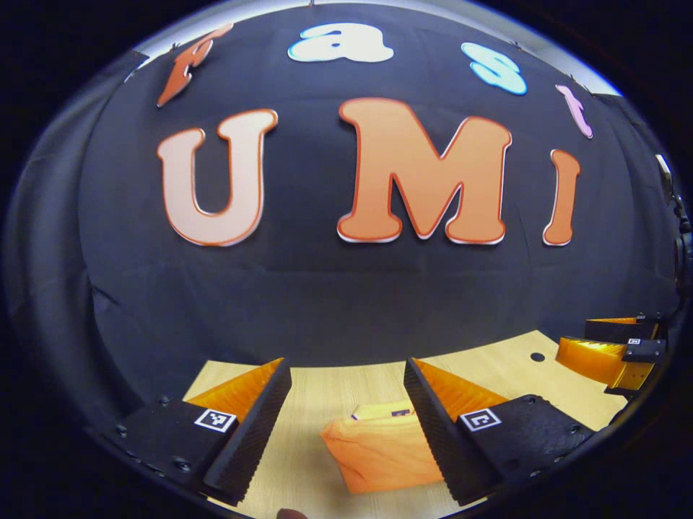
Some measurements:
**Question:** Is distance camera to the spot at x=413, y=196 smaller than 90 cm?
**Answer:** Yes

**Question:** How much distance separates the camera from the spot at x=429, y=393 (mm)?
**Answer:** 93 mm

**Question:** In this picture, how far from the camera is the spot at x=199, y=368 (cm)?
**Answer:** 53.1 cm

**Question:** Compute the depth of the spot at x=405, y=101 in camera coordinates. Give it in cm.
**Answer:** 34.7 cm

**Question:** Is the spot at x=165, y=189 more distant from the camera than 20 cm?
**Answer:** Yes

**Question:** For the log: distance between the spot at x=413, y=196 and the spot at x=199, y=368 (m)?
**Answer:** 0.781 m

